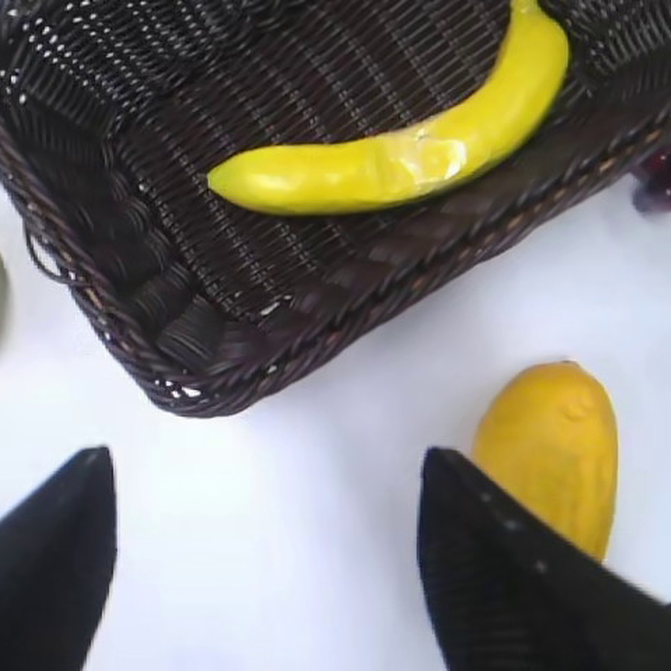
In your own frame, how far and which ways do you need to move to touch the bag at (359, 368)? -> Bag not found.
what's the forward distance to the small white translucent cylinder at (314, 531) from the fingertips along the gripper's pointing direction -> Not in view.
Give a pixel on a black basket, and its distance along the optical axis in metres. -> (125, 264), 0.311 m
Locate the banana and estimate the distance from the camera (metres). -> (406, 148), 0.316 m
